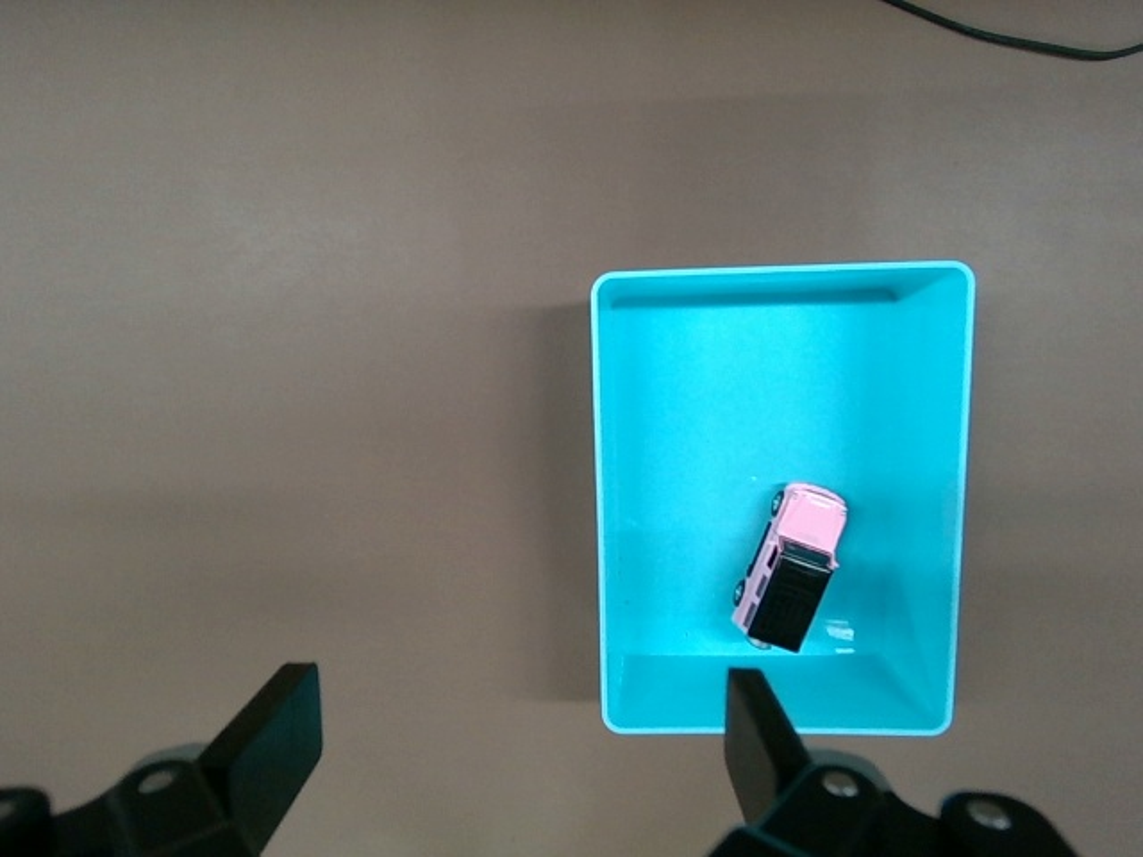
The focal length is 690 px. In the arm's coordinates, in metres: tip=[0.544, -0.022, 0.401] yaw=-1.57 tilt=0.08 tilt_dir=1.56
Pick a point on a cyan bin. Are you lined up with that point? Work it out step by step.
Cyan bin: at (606, 500)
Where the gripper would land: (597, 454)
Gap right in the image ≈ 0.009 m
Gap up in the image ≈ -0.020 m
Image right, in the arm's axes = (cos(yaw), sin(yaw)) = (cos(-1.57), sin(-1.57)) = (0.001, -1.000)
Image up, in the arm's axes = (-sin(yaw), cos(yaw)) = (1.000, 0.001)
Move = gap right × image right + gap up × image up = 0.009 × (0.001, -1.000) + (-0.020) × (1.000, 0.001) = (-0.020, -0.009) m
Target = tip + move = (0.544, -0.022) + (-0.020, -0.009) = (0.524, -0.031) m
Length of the move = √((-0.020)² + (-0.009)²) = 0.022 m
Lined up (within 0.02 m)? 0.022 ≥ 0.02, so no
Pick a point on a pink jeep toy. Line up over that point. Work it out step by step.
Pink jeep toy: at (793, 561)
Where the gripper would land: (597, 454)
Gap right in the image ≈ 0.139 m
Gap up in the image ≈ -0.070 m
Image right, in the arm's axes = (cos(yaw), sin(yaw)) = (cos(-1.57), sin(-1.57)) = (0.001, -1.000)
Image up, in the arm's axes = (-sin(yaw), cos(yaw)) = (1.000, 0.001)
Move = gap right × image right + gap up × image up = 0.139 × (0.001, -1.000) + (-0.070) × (1.000, 0.001) = (-0.070, -0.139) m
Target = tip + move = (0.544, -0.022) + (-0.070, -0.139) = (0.474, -0.161) m
Length of the move = √((-0.070)² + (-0.139)²) = 0.156 m
Lined up already (within 0.02 m)? 0.156 ≥ 0.02, so no
